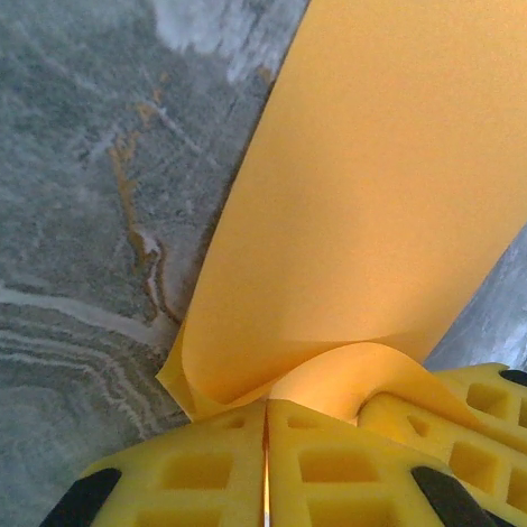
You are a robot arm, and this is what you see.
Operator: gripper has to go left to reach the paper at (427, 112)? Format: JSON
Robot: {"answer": false}
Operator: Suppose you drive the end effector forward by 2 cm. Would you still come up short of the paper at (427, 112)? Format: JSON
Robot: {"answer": false}
